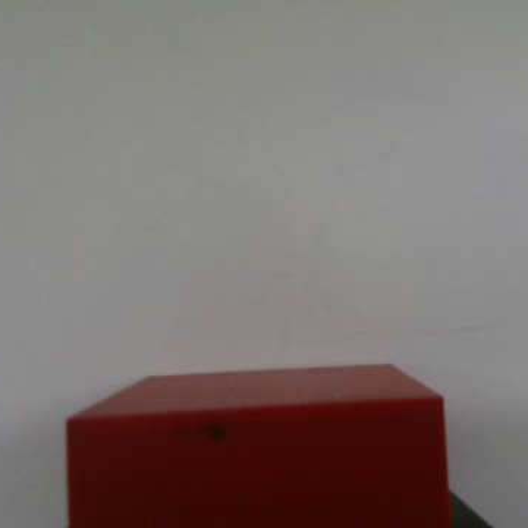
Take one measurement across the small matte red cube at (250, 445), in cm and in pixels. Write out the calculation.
Real size ≈ 4.8 cm
Endpoints: (66, 445), (445, 445)
Size in pixels = 445 - 66 = 379 px
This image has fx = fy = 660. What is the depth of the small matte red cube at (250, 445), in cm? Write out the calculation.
Depth = focal length × real size / size in pixels = 660 × 4.8 / 379 = 8.4 cm
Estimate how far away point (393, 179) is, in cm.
12.1
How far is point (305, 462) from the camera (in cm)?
8.5
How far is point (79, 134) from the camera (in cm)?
12.0
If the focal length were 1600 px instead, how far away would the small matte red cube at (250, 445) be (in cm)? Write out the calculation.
Depth = focal length × real size / size in pixels = 1600 × 4.8 / 379 = 20.3 cm
